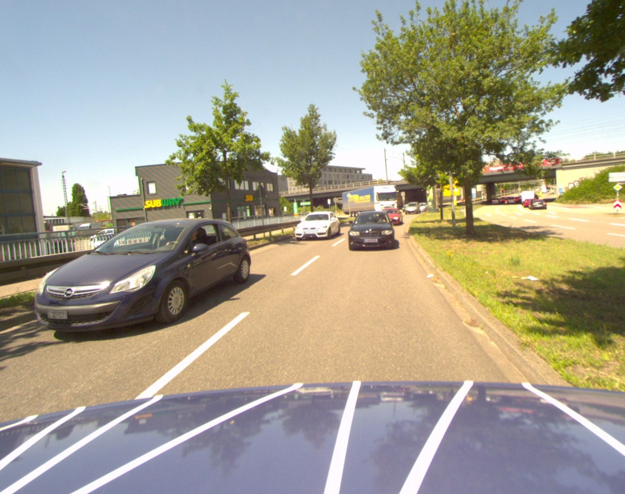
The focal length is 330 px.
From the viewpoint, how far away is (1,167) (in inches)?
810

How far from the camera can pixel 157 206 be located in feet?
111

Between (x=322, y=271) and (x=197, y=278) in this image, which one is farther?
(x=322, y=271)

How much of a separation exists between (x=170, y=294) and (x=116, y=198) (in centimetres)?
3456

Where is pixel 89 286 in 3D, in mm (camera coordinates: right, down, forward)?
(-2771, 477, 4683)

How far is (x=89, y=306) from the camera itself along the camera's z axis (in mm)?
4533

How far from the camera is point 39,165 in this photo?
71.0 feet

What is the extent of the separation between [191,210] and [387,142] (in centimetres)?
2295

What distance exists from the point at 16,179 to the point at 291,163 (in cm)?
1643

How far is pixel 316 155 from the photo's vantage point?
81.4ft

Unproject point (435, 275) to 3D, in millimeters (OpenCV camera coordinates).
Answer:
(2686, 616, 6906)

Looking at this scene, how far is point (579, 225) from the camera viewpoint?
1738 centimetres

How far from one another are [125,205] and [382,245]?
101 ft

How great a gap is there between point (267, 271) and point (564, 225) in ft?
59.9

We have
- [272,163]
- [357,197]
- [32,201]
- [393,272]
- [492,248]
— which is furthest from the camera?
[357,197]

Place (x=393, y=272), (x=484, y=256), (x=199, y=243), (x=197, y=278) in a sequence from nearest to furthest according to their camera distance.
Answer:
(x=197, y=278)
(x=199, y=243)
(x=393, y=272)
(x=484, y=256)

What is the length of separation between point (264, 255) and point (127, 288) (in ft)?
27.8

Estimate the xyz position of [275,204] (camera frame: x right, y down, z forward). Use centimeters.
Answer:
(-487, -606, 4747)

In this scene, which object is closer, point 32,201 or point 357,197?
point 32,201

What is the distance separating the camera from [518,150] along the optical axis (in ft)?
32.4

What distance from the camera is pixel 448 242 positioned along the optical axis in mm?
12015

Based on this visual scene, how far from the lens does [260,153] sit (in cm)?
1567

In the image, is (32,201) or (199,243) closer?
(199,243)
